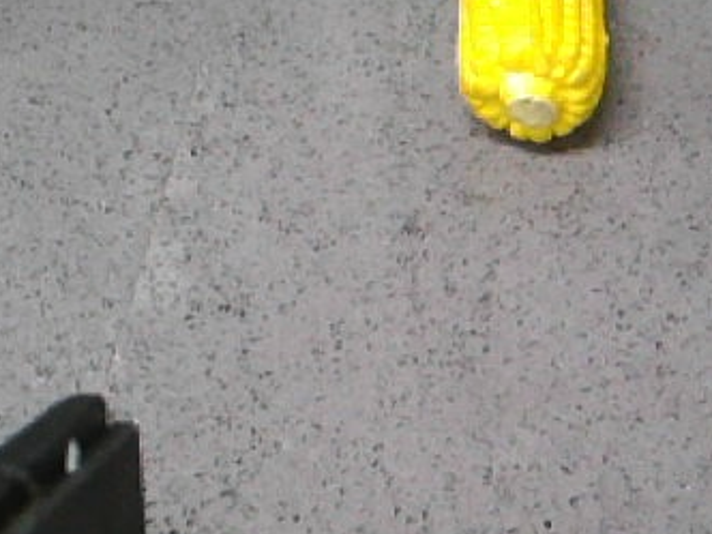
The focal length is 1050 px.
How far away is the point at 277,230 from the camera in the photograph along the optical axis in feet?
1.15

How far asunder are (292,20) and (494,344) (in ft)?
0.54

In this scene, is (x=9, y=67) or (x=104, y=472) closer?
(x=104, y=472)

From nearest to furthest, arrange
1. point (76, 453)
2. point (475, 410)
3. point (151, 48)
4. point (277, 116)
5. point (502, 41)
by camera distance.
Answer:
point (76, 453)
point (475, 410)
point (502, 41)
point (277, 116)
point (151, 48)

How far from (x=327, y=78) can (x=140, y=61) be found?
7.1 centimetres

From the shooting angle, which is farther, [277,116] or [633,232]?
[277,116]

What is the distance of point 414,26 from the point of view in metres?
0.40

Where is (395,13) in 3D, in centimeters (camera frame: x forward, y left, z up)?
(40.6, -1.5, 9.9)

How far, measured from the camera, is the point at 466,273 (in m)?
0.33

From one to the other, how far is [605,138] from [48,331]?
192 mm

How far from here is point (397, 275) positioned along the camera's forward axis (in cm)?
33.5

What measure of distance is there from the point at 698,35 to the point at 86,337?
24.3cm

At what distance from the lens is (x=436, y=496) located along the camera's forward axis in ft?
0.96

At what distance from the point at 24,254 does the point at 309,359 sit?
0.333 ft

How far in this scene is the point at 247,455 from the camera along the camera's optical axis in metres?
0.30

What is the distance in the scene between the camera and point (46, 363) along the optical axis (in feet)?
1.07

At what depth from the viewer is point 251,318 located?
0.33 metres

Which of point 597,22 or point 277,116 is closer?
point 597,22

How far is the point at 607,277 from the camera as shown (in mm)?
328

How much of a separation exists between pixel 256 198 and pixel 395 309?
0.215 feet

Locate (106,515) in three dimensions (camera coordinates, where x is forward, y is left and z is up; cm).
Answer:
(11.3, 2.5, -2.5)

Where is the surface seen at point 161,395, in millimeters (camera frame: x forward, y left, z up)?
(318, 55, -37)

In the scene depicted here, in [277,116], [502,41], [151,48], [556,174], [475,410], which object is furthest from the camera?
[151,48]
